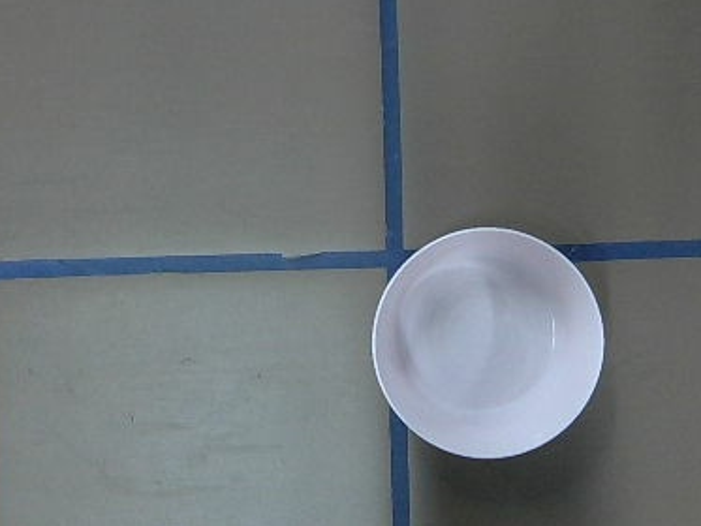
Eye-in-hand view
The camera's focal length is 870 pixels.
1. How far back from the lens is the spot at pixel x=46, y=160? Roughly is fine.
I'd estimate 502 mm.
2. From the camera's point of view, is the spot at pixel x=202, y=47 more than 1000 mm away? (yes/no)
No
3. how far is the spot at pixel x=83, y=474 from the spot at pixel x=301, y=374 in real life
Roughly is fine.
137 mm
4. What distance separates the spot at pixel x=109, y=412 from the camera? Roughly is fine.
About 505 mm.
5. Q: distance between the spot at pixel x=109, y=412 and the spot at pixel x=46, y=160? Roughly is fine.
Just about 148 mm.
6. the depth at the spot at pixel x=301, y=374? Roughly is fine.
Maybe 500 mm.
